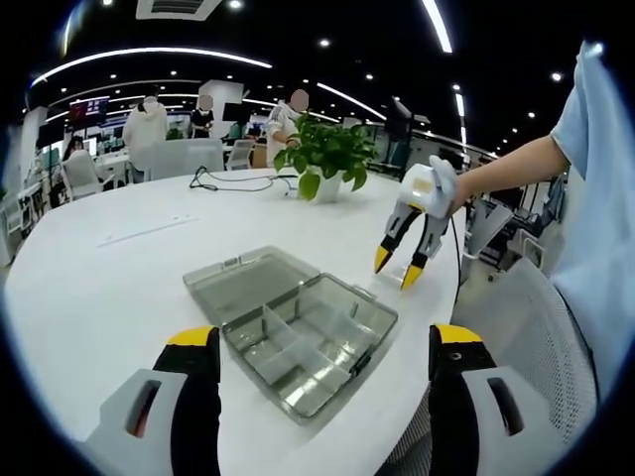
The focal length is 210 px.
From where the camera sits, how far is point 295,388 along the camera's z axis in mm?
167

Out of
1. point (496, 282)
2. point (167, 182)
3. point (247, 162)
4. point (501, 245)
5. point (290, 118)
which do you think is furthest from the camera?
point (247, 162)

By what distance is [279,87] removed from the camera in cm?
465.2

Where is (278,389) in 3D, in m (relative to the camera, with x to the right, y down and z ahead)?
(-0.043, 0.151, 0.163)

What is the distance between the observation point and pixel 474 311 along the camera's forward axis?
1.37m

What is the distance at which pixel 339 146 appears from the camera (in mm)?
613

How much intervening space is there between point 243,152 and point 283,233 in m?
2.70

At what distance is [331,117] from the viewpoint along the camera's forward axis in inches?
201.14

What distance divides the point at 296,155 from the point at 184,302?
0.56m

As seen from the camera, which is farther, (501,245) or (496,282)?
(501,245)

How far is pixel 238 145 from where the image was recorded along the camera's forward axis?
2.50 m

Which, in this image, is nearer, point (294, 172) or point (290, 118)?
point (294, 172)

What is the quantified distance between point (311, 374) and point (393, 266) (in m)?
0.30

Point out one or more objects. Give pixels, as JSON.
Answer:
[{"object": "box", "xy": [311, 338]}]

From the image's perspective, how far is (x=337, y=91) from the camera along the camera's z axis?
14.521 feet

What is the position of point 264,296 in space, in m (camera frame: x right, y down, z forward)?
(-0.073, 0.075, 0.248)

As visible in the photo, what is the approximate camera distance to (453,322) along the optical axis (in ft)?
4.14

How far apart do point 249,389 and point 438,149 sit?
6.06 metres
